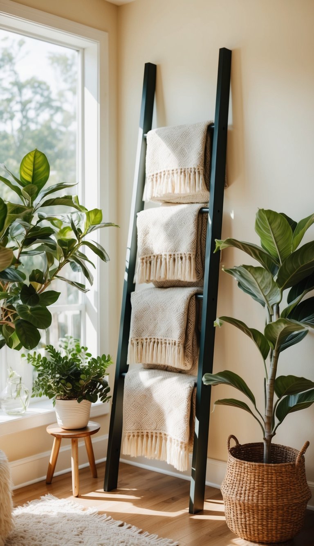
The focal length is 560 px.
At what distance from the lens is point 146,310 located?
2.88 m

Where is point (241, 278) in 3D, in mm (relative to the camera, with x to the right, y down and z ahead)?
(347, 22, 2309)

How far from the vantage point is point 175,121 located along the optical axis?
10.0ft

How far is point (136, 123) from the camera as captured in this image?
3.29 metres

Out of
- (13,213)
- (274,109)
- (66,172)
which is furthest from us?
(66,172)

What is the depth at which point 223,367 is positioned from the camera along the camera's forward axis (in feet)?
9.39

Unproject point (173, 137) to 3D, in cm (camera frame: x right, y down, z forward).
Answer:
(8, -69, 287)

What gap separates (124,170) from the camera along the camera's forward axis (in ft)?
11.0

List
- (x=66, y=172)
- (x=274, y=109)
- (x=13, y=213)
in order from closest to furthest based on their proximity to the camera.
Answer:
(x=13, y=213)
(x=274, y=109)
(x=66, y=172)

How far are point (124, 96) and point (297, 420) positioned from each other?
81.8 inches

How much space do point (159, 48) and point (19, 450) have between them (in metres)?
2.30

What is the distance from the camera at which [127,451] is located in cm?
284

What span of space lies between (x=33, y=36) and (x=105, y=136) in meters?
0.66

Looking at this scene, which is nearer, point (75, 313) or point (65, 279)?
point (65, 279)

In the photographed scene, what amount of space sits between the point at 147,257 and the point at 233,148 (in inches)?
27.4

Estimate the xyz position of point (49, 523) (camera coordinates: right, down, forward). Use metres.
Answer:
(-0.47, 1.10, 2.46)

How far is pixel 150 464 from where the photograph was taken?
10.5ft

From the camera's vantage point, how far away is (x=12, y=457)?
2891mm

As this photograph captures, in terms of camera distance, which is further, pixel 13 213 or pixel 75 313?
pixel 75 313

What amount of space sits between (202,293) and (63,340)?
964 millimetres

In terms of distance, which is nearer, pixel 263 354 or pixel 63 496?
pixel 263 354

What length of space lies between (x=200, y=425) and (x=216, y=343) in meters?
0.46

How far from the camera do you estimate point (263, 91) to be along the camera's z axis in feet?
8.80
